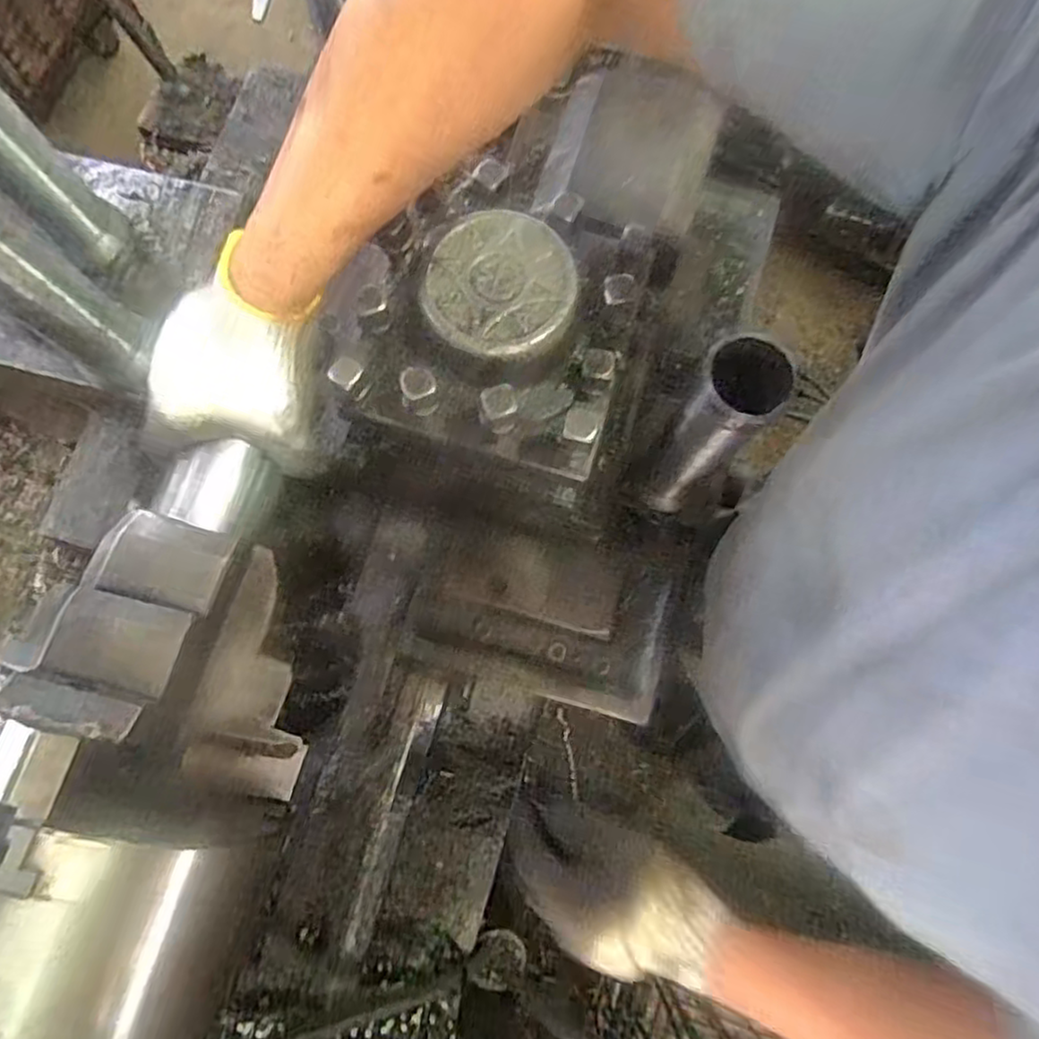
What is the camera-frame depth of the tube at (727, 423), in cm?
44.7
